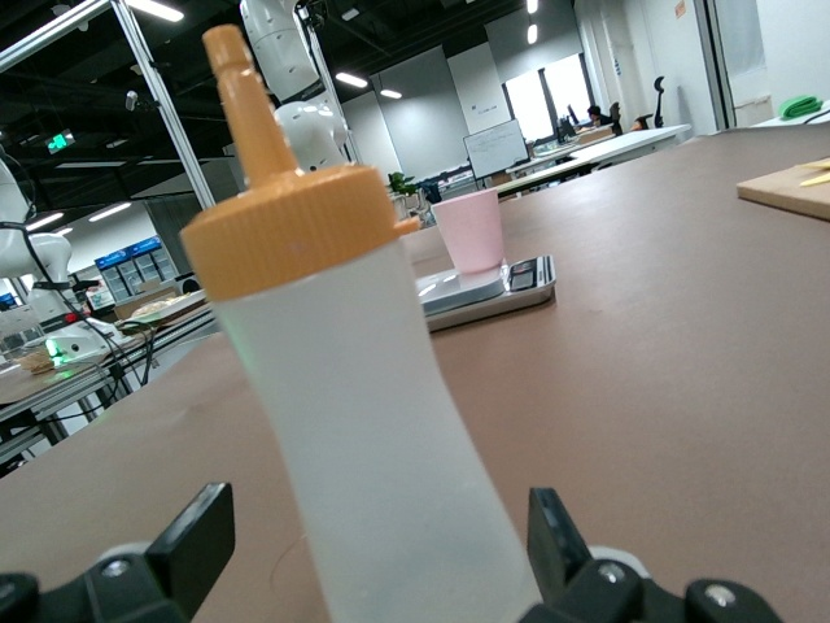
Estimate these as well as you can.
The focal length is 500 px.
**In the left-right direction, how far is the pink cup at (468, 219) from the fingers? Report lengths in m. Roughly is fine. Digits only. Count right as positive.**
+0.07

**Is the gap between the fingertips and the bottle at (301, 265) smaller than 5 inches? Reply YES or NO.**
YES

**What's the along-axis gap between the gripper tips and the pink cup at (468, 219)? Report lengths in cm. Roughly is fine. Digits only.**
39

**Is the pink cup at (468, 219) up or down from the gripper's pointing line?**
up

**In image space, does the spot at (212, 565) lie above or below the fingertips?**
below

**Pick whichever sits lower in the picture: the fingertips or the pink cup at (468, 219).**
the fingertips

